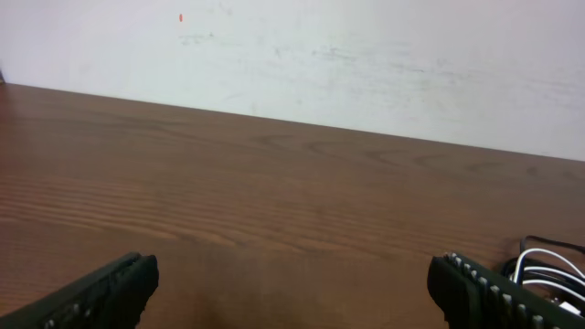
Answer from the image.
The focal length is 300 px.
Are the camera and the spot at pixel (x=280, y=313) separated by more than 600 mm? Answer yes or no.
No
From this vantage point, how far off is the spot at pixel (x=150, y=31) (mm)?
Looks like 535 mm.
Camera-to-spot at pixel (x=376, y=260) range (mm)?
Approximately 328 mm.
